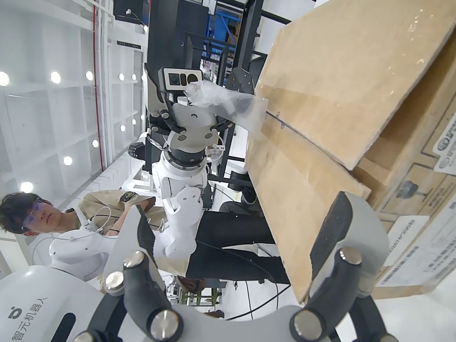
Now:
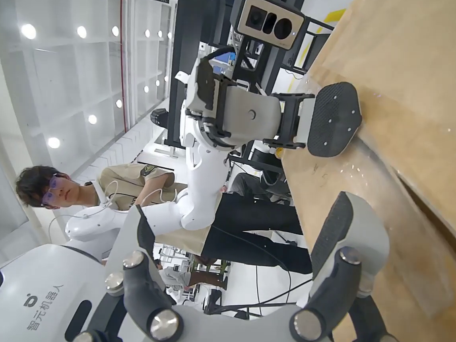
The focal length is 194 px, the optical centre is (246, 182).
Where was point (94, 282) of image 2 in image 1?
[78, 296]
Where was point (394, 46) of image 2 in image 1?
[293, 56]
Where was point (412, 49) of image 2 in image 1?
[300, 55]
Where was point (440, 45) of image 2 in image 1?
[310, 49]
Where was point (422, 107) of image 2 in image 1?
[304, 87]
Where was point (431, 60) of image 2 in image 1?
[307, 59]
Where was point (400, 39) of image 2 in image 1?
[296, 51]
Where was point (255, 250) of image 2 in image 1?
[241, 265]
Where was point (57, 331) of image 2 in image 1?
out of view
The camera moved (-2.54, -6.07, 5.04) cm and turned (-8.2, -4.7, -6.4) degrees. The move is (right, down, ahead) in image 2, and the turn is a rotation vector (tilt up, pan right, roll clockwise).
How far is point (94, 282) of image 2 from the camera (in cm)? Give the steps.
Same point in image 1: (78, 296)
Lens distortion: too large to triangulate
Depth: about 35.8 cm
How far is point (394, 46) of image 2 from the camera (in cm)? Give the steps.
Same point in image 1: (293, 56)
Lens distortion: too large to triangulate
Depth: about 13.7 cm
